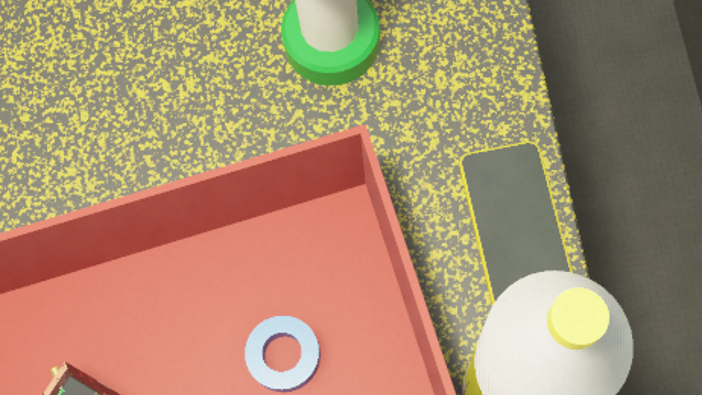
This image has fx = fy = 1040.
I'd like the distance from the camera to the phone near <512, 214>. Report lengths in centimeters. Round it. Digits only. 87
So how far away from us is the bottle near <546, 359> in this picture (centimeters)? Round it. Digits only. 57
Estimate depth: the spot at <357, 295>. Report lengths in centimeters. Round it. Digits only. 86
